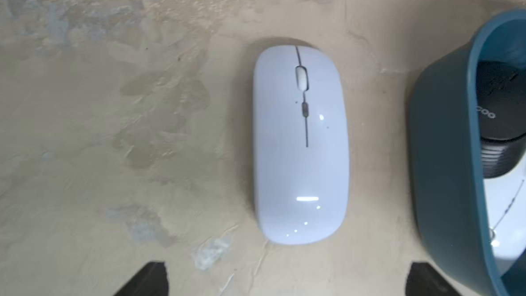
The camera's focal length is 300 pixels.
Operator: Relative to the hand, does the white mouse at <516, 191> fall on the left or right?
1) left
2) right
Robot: 2) right
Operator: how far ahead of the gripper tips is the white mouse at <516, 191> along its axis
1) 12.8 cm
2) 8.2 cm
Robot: 2) 8.2 cm
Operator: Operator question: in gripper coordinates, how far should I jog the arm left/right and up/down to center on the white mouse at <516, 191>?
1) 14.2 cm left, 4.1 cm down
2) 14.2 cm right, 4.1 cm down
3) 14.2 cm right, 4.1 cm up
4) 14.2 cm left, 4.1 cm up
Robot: 2) 14.2 cm right, 4.1 cm down
